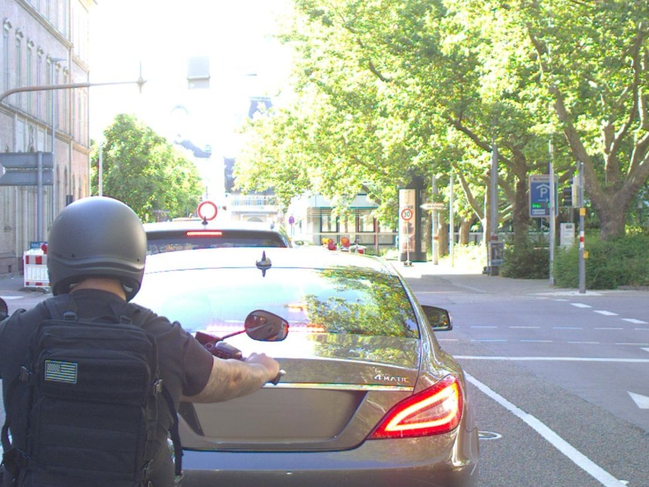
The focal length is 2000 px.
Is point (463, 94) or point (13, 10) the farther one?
point (463, 94)

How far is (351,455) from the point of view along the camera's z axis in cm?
788

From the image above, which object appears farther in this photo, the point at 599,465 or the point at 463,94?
the point at 463,94

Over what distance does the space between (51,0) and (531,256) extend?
68.3 feet

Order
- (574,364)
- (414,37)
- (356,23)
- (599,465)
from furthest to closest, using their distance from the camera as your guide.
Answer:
(356,23)
(414,37)
(574,364)
(599,465)

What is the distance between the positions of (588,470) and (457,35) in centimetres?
5724

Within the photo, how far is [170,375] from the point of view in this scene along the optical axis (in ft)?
16.5

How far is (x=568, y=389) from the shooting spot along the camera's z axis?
788 inches

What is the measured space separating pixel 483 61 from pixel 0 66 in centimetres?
1796

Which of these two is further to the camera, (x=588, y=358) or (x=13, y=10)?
(x=13, y=10)

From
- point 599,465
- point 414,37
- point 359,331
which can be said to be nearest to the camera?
point 359,331

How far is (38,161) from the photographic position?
64.5 meters

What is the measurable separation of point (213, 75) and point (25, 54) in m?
19.5

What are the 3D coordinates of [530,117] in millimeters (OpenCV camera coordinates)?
(7073, -4307, 69069)

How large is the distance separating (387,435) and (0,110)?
55860 millimetres

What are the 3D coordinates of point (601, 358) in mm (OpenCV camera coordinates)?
(3449, 1430, 24986)

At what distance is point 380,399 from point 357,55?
67993 millimetres

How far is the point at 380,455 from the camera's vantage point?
792 centimetres

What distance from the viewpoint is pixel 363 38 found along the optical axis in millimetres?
77798

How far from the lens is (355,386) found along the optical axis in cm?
803

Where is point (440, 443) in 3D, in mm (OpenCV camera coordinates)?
(465, 800, 8055)

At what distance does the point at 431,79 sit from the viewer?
69963 millimetres

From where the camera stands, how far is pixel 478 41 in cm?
6075
